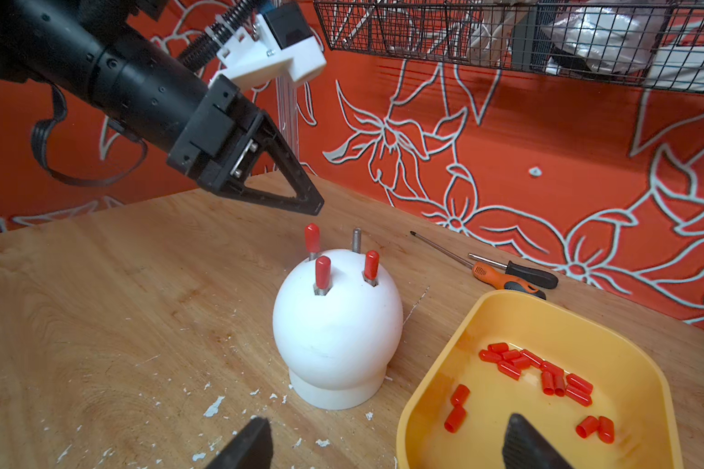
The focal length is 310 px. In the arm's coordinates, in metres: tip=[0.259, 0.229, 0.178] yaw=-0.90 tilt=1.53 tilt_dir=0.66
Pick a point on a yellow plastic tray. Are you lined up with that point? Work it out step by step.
Yellow plastic tray: pixel (632, 364)
Spot straight below the gripper: below the image
Error right in the image ≈ 0.243 m
Error up in the image ≈ 0.150 m
Image right, in the arm's axes = (cos(yaw), sin(yaw)) = (cos(-0.90), sin(-0.90)) = (0.622, -0.783)
Image up, in the arm's axes = (-sin(yaw), cos(yaw)) = (0.783, 0.622)
Move = error right × image right + error up × image up = 0.243 × (0.622, -0.783) + 0.150 × (0.783, 0.622) = (0.269, -0.097) m
Goal = tip + move = (0.259, 0.229) + (0.269, -0.097) = (0.528, 0.132) m
Distance to move = √(0.269² + (-0.097)²) = 0.286 m
Lined up (within 0.02 m)? 0.286 ≥ 0.02, so no
